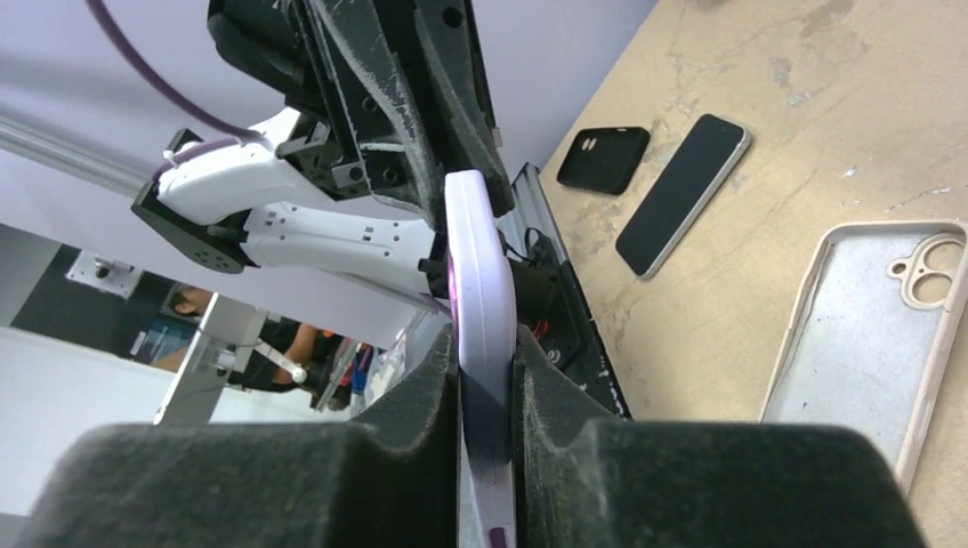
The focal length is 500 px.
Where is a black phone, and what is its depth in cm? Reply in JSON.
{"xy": [714, 145], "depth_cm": 40.8}
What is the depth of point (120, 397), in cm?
286.3
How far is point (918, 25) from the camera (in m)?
0.30
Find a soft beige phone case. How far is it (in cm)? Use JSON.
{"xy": [881, 297], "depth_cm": 26.2}
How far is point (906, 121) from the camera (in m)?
0.29
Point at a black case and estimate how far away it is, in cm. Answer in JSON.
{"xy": [606, 151], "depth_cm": 57.1}
